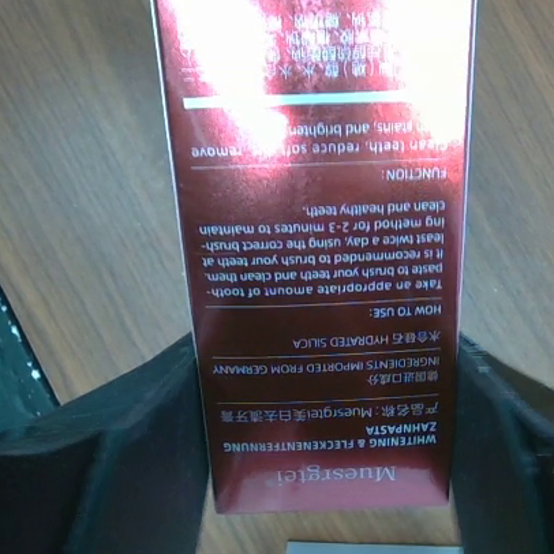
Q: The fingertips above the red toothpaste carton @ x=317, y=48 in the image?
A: no
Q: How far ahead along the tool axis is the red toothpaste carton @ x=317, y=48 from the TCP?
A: approx. 0.3 inches
